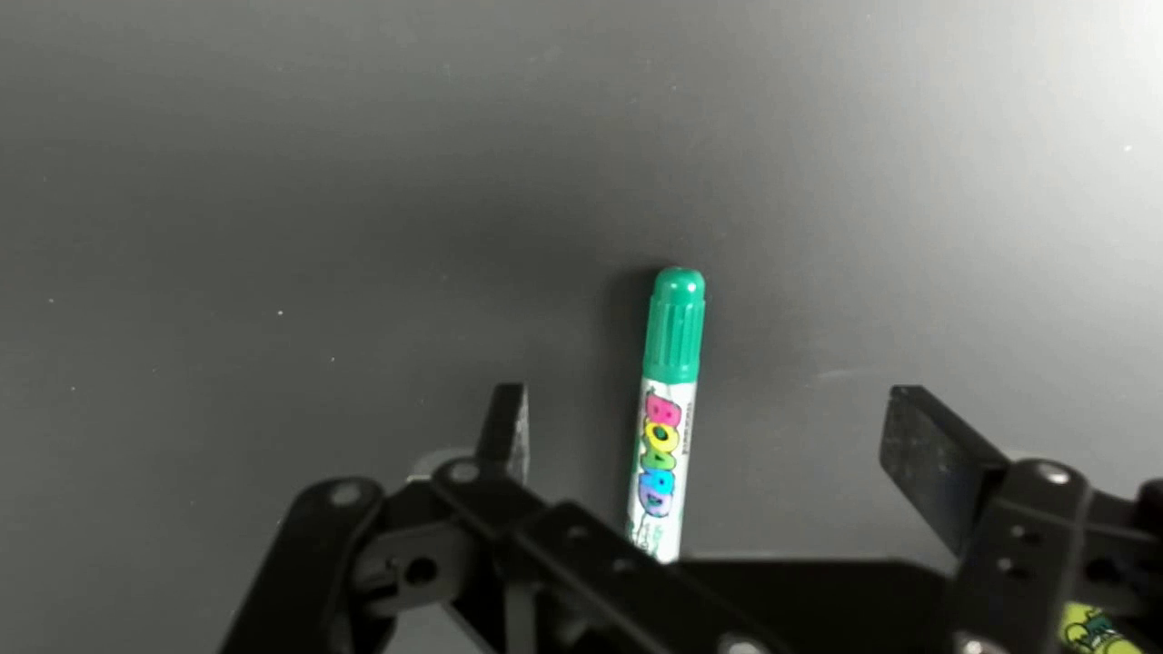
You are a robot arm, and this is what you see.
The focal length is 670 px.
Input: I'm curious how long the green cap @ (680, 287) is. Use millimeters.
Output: 34
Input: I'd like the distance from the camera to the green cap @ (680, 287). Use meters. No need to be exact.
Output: 0.20
